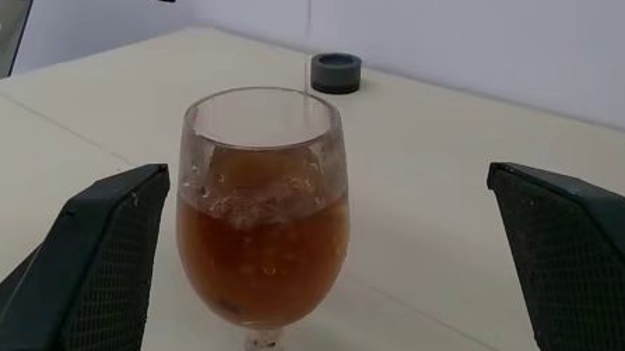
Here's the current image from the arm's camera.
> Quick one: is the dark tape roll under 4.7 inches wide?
yes
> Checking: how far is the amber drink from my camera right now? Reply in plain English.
About 8.1 inches from the camera.
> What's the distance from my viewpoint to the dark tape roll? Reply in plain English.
Estimated at 26.9 inches.
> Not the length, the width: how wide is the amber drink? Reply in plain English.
2.7 inches wide.
